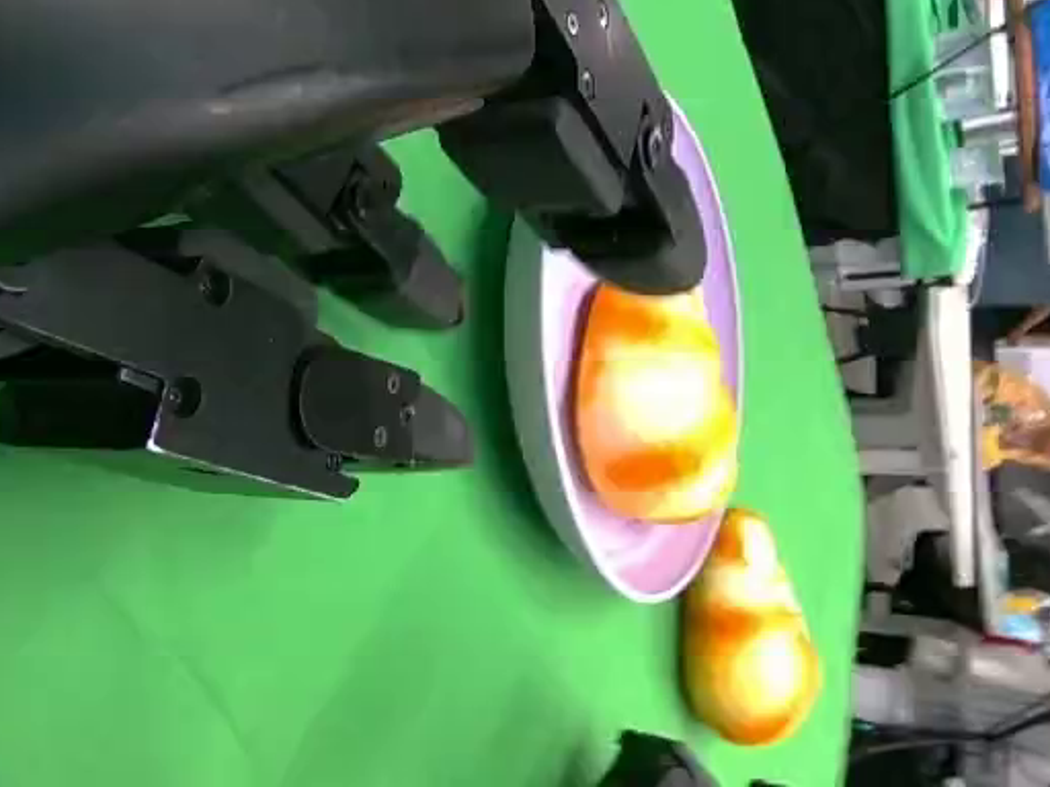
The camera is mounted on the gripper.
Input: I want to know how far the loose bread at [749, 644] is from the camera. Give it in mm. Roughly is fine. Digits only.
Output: 346
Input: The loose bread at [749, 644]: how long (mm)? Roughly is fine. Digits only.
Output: 100
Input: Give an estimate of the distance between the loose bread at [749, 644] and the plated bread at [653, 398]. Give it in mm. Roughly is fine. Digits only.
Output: 147
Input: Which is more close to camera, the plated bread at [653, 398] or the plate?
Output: plate
